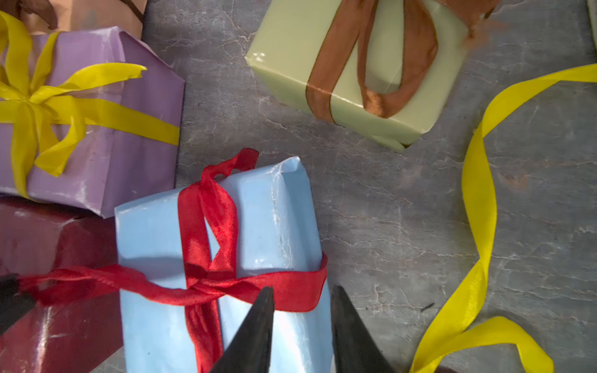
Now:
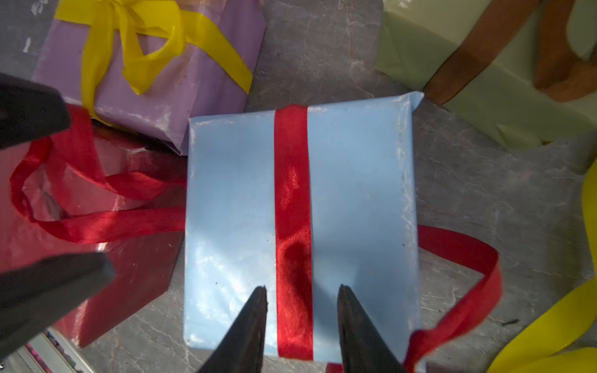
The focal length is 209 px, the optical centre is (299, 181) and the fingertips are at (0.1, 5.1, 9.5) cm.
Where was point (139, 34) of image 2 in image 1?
[55, 124]
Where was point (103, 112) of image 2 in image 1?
[35, 195]
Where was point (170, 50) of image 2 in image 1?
[72, 139]
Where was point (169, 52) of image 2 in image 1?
[70, 141]
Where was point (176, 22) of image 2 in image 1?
[74, 114]
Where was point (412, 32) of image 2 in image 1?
[274, 78]
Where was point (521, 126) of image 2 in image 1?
[385, 136]
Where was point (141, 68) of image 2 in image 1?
[52, 156]
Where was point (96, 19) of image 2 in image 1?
[18, 117]
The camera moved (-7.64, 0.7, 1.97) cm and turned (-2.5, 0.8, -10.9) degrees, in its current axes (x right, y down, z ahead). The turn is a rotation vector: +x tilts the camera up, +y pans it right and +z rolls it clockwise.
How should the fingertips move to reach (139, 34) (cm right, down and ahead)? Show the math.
In image 1: (55, 124)
Lens distortion: small
With the camera's turn undone = (55, 124) rotated by (2.5, -0.8, 10.9) degrees = (60, 66)
Shift in x = 60 - 139 = -79 px
Pixels from centre = 60 - 299 = -239 px
Depth = (focal length * move right - pixels from centre * move ahead) / shift = (209 * (-7.64) - (-239) * 1.97) / (-79) = (-1596.76 - (-470.83)) / (-79) = -1125.93 / (-79) = 14.3 cm
Right of the camera ~ -11.0 cm
Down from the camera ~ -9.4 cm
From the fingertips = (right, down, depth) - fingertips = (-11.0, -9.4, 14.3) - (0.1, 5.1, 9.5) = (-11.1, -14.5, 4.8) cm
Is that point where the fingertips would close? no
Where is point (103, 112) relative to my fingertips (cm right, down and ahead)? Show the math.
In image 1: (35, 195)
Lens distortion: small
With the camera's turn undone = (35, 195) rotated by (2.5, -0.8, 10.9) degrees = (29, 135)
Shift in x = 29 - 103 = -74 px
Pixels from centre = 29 - 299 = -270 px
Depth = (focal length * move right - pixels from centre * move ahead) / shift = (209 * (-7.64) - (-270) * 1.97) / (-74) = (-1596.76 - (-531.9)) / (-74) = -1064.86 / (-74) = 14.4 cm
Right of the camera ~ -13.6 cm
Down from the camera ~ -4.5 cm
From the fingertips = (right, down, depth) - fingertips = (-13.6, -4.5, 14.4) - (0.1, 5.1, 9.5) = (-13.7, -9.6, 4.9) cm
Is that point where the fingertips would close? no
